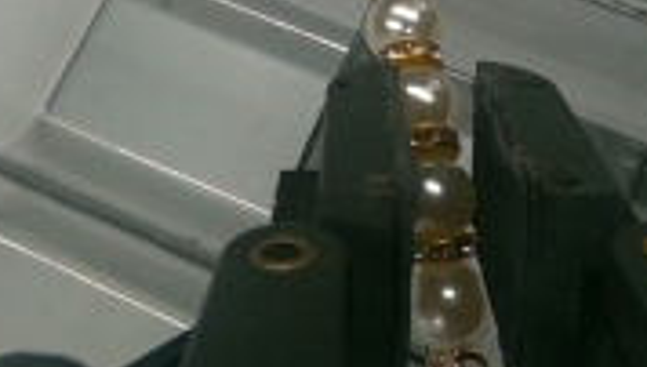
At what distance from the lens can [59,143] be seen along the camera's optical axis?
0.545ft

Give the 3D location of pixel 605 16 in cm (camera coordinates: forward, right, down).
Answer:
(12.8, 4.7, -2.8)

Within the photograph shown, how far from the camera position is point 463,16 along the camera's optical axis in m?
0.15

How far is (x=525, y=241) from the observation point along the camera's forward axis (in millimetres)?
75

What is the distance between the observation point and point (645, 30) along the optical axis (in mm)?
126

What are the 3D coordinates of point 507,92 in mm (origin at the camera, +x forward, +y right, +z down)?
(90, 21, -11)

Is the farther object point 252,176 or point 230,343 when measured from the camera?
point 252,176

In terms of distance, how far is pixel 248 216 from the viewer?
159 millimetres

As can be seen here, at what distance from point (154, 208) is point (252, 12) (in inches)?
1.78

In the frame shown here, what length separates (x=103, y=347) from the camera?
158 millimetres

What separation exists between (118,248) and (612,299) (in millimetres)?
113

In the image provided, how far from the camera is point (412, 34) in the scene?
9.3 cm

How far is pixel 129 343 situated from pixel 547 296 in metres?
0.10

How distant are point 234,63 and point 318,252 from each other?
10.0 cm

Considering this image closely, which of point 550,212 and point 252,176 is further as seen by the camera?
point 252,176

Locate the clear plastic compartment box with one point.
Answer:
(143, 99)

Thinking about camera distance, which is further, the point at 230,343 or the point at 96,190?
the point at 96,190

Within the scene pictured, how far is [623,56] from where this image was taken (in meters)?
0.14
